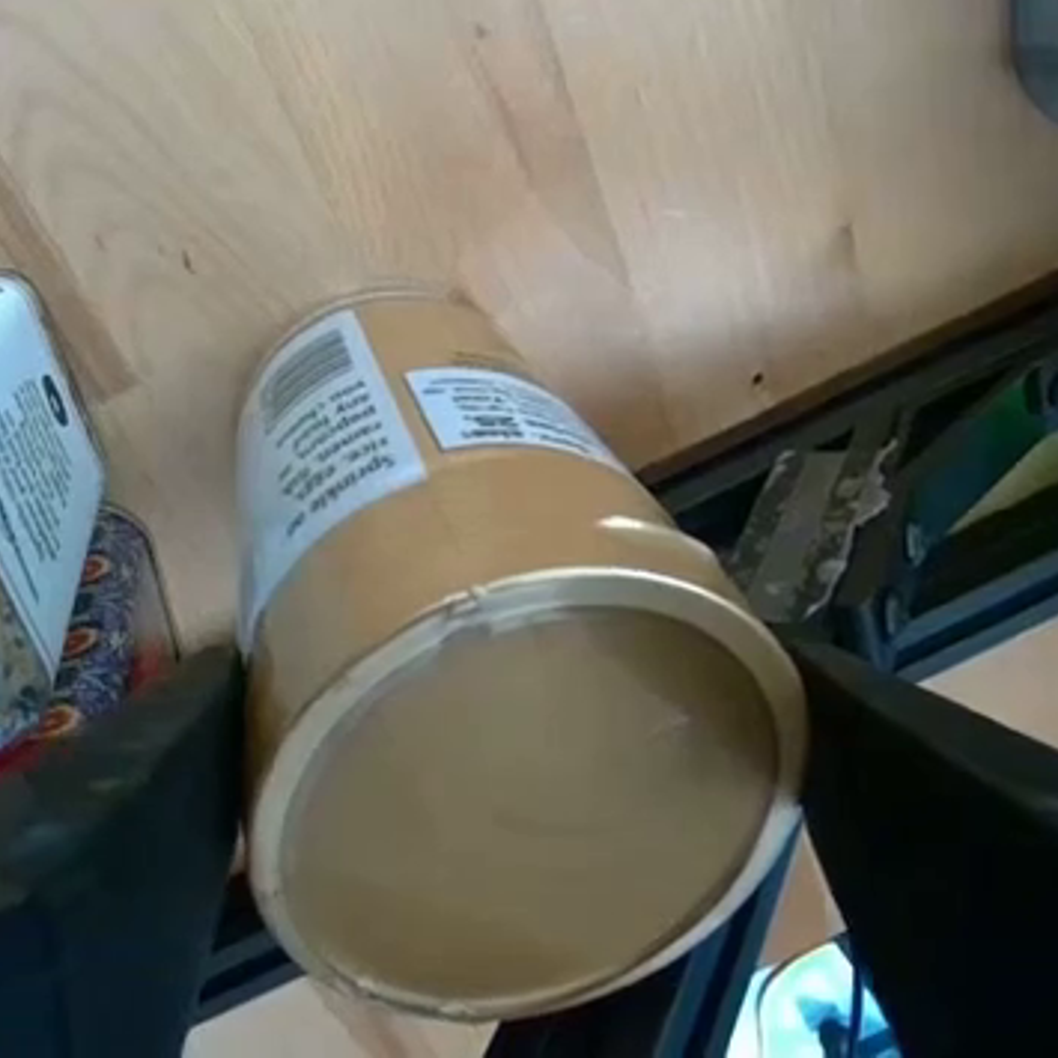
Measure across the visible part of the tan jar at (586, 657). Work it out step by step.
Real span: about 5.2 cm
Opposite edges: (245, 657), (788, 657)
Span in the image = 788 - 245 = 543 px
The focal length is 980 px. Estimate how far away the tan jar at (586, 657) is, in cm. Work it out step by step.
Depth = focal length * real span / span in the image = 980 * 5.2 / 543 = 9.4 cm
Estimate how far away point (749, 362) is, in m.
0.202
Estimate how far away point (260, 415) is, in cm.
14.8
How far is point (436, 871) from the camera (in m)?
0.096
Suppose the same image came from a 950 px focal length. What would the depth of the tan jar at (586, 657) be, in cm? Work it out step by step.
Depth = focal length * real span / span in the image = 950 * 5.2 / 543 = 9.1 cm
